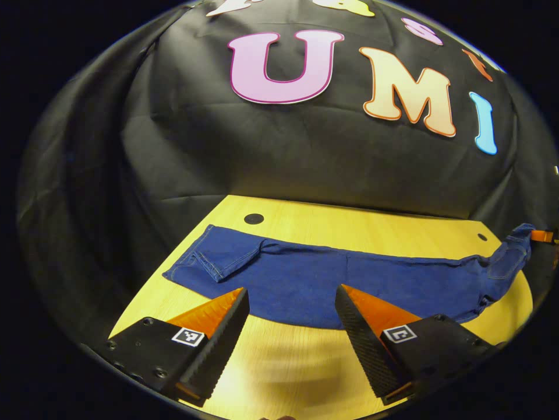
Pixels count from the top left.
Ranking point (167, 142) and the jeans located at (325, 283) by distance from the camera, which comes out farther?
point (167, 142)

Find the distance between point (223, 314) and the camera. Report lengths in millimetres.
roughly 96 millimeters

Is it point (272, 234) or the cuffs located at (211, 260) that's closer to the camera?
the cuffs located at (211, 260)

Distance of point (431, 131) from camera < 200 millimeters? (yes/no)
no

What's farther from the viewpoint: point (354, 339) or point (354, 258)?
point (354, 258)

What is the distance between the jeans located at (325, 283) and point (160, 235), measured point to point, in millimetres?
roughly 698 millimeters

